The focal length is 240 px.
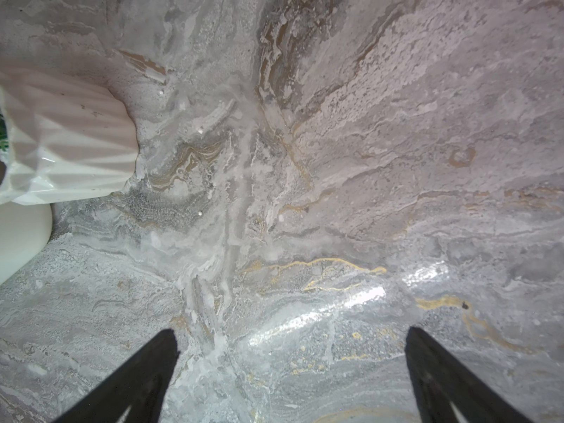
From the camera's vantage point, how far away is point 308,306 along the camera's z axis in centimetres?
19.0

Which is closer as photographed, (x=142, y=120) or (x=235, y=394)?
(x=142, y=120)

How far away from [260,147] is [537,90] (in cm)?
16.9

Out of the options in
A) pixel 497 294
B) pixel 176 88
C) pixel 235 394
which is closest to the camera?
pixel 497 294

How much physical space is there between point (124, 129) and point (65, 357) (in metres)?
0.27

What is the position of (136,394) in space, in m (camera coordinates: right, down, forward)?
(-0.045, 0.053, 0.076)

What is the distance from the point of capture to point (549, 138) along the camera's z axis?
131 millimetres

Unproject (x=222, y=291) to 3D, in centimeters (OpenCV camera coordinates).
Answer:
(-5.1, 6.5, 21.0)

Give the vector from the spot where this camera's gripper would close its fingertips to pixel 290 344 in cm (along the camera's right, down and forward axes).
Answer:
(0.4, 5.4, 10.5)

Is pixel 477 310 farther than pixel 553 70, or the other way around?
pixel 477 310

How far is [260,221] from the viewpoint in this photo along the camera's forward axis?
190 millimetres

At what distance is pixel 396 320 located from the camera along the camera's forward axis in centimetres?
17.3

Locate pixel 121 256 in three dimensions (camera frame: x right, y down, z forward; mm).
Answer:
(-156, 41, 236)

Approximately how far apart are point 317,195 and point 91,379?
32.7 cm

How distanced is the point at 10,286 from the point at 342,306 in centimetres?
38.6

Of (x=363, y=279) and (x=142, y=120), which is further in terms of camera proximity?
(x=142, y=120)

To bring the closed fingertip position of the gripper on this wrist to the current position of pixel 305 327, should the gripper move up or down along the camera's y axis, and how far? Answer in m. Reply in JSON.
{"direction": "down", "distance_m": 0.039}

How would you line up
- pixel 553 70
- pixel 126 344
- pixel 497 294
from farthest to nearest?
pixel 126 344
pixel 497 294
pixel 553 70

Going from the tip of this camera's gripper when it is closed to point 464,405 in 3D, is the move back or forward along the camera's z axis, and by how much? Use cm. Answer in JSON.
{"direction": "back", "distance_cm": 3.1}

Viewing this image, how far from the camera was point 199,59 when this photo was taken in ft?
0.59

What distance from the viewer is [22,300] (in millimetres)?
290

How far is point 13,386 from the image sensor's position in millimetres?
325

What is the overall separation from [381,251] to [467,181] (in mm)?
67

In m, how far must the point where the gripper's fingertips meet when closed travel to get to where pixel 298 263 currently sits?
0.09

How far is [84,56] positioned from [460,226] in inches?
12.76

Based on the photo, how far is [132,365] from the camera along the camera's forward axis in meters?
0.07

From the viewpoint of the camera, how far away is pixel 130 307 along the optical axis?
9.62 inches
